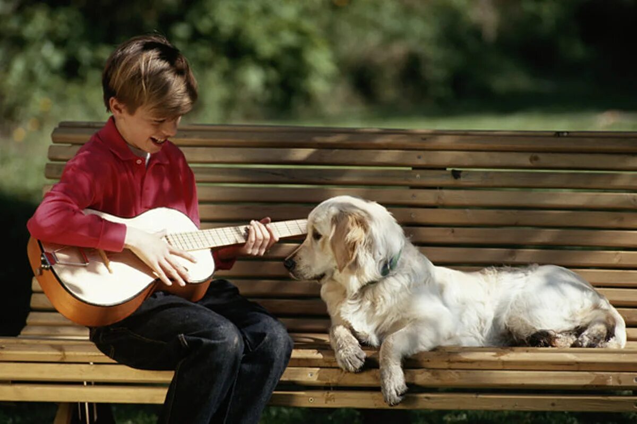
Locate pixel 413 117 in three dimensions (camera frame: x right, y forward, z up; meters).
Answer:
(1.37, 25.06, 1.36)

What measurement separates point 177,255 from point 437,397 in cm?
119

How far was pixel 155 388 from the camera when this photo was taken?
6.98m

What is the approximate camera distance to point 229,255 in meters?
7.77

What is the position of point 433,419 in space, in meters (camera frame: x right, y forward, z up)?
(0.63, 9.46, -1.13)

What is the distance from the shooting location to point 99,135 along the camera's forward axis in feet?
23.7

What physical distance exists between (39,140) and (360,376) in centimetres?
1324

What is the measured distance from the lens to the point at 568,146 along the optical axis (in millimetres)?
8742

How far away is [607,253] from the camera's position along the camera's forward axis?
862cm

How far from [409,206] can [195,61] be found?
1448cm

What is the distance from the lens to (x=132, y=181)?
284 inches

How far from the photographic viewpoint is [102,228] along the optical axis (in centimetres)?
656

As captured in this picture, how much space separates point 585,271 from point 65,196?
9.80 feet

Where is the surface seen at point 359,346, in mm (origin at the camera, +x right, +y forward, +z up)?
(168, 7109, -548)

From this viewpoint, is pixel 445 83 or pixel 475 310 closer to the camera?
pixel 475 310

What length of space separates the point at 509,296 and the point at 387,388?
1.48 metres

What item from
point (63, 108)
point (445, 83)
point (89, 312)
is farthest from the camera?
point (445, 83)

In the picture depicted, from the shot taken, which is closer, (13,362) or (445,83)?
(13,362)

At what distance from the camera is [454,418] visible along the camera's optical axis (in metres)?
9.37

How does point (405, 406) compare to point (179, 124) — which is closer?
point (405, 406)

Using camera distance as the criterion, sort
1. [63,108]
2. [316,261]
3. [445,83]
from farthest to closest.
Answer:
[445,83] > [63,108] > [316,261]

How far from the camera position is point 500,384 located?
6.88 metres

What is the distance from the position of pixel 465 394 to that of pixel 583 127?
14.3 meters
